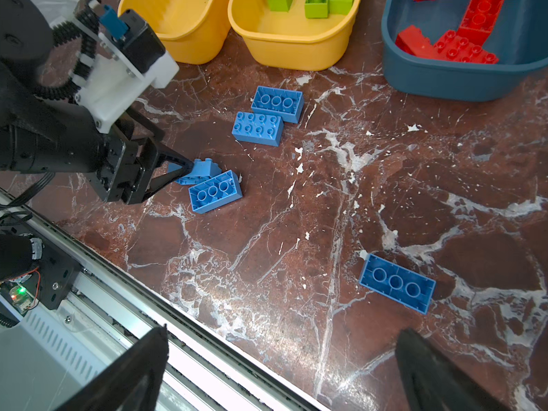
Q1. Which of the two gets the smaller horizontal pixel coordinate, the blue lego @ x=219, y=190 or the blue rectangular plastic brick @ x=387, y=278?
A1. the blue lego

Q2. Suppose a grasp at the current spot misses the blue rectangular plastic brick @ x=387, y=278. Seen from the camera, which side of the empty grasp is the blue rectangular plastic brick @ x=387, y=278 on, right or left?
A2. right

